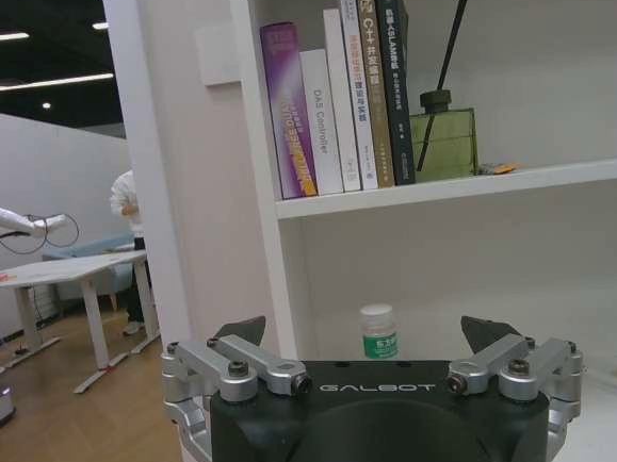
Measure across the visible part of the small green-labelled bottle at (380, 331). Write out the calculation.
Real size ≈ 3.9 cm
Opposite edges: (362, 333), (395, 330)
Size in the image = √((395 - 362)² + (333 - 330)²) = 33 px
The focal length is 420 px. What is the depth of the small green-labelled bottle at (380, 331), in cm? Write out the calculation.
Depth = focal length · real size / size in the image = 420 · 3.9 / 33 = 49.6 cm
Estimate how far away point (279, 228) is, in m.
0.455
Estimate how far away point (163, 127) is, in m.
0.681
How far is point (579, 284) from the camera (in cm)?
70.7
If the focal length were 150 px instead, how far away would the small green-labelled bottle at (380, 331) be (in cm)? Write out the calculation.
Depth = focal length · real size / size in the image = 150 · 3.9 / 33 = 17.7 cm
